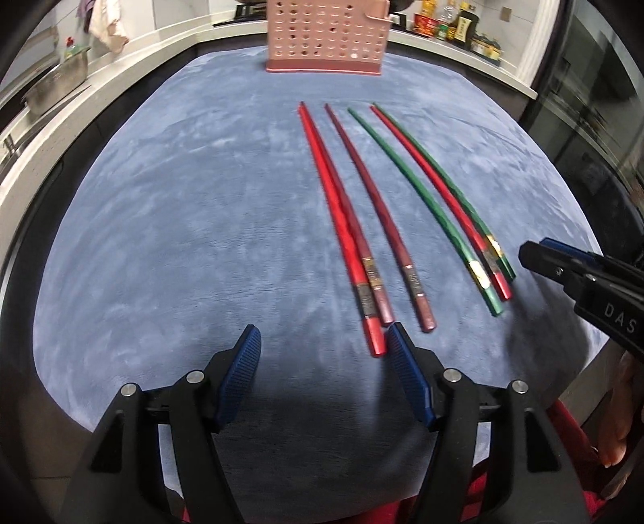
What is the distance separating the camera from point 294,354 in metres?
0.115

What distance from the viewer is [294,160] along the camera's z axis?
7.14 inches

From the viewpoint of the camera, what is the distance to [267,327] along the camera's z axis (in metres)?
0.121

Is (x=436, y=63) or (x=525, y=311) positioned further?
(x=436, y=63)

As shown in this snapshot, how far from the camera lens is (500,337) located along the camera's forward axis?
0.123 meters

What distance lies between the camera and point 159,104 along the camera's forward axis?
0.242 metres

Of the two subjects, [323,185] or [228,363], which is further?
[323,185]

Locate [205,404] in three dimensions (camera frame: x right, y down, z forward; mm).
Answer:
(-37, 45, 63)

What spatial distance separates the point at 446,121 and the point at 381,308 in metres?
0.272

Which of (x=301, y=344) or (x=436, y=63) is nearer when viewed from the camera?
(x=301, y=344)

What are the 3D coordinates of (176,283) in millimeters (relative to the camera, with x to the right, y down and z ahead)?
(-86, 13, 127)

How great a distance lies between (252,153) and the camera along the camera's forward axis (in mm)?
183

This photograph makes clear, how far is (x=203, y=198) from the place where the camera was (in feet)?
0.516

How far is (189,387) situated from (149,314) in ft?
0.253

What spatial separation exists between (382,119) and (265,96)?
0.459 feet

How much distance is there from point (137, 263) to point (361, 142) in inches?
7.96

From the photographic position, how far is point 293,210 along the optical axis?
15.7 cm
